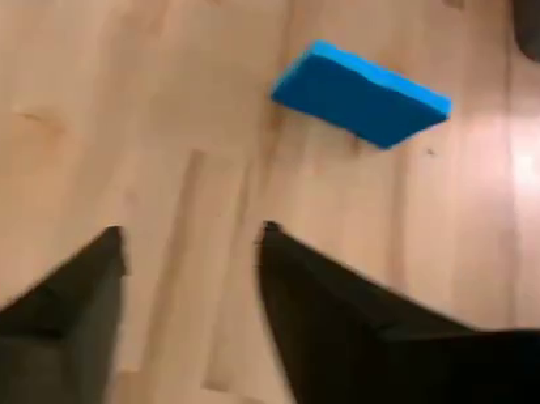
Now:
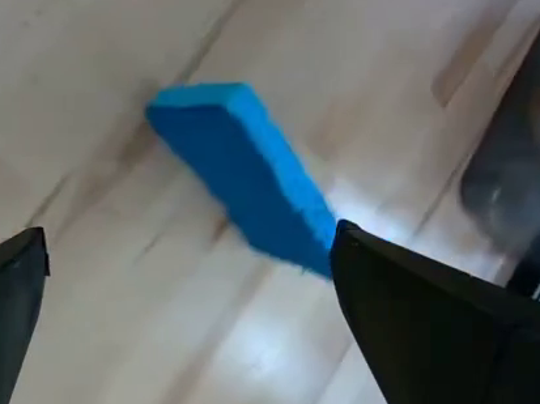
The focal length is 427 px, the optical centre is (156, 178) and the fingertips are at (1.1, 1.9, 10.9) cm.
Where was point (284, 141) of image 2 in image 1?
[365, 61]
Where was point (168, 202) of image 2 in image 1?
[312, 143]
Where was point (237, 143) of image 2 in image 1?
[337, 73]
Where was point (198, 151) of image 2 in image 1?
[314, 98]
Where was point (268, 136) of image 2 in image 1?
[353, 61]
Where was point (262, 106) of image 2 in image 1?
[336, 44]
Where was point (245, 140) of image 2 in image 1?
[340, 68]
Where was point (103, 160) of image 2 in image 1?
[264, 132]
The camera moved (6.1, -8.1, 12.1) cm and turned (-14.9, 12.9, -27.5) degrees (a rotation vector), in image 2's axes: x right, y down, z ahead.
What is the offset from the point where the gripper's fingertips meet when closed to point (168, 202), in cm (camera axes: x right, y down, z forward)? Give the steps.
Same point in image 1: (312, 143)
Lens distortion: small
Corrected for the turn = (312, 143) rotated by (14.9, -12.9, 27.5) degrees = (241, 89)
Disparity in y = 89 − 202 = -113 px
Pixels from centre = 89 − 178 = -89 px
Depth = (focal length × move down − pixels from centre × move ahead) / disparity = (427 × (-8.1) − (-89) × 12.1) / (-113) = (-3458.7 − (-1076.9)) / (-113) = -2381.8 / (-113) = 21.1 cm
Right of the camera = (x − centre x) × depth / focal length = (168 − 156) × 21.1 / 427 = 0.6 cm
Down from the camera = (y − centre y) × depth / focal length = (202 − 178) × 21.1 / 427 = 1.2 cm
From the fingertips = (right, down, depth) − fingertips = (0.6, 1.2, 21.1) − (1.1, 1.9, 10.9) = (-0.5, -0.7, 10.2) cm
Between the fingers? no
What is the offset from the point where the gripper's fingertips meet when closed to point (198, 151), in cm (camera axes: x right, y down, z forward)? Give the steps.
Same point in image 1: (314, 98)
Lens distortion: small
Corrected for the turn = (314, 98) rotated by (14.9, -12.9, 27.5) degrees = (265, 50)
Disparity in y = 50 − 151 = -101 px
Pixels from centre = 50 − 178 = -128 px
Depth = (focal length × move down − pixels from centre × move ahead) / disparity = (427 × (-8.1) − (-128) × 12.1) / (-101) = (-3458.7 − (-1548.8)) / (-101) = -1909.9 / (-101) = 18.9 cm
Right of the camera = (x − centre x) × depth / focal length = (198 − 156) × 18.9 / 427 = 1.9 cm
Down from the camera = (y − centre y) × depth / focal length = (151 − 178) × 18.9 / 427 = -1.2 cm
From the fingertips = (right, down, depth) − fingertips = (1.9, -1.2, 18.9) − (1.1, 1.9, 10.9) = (0.8, -3.1, 8.0) cm
Between the fingers? no
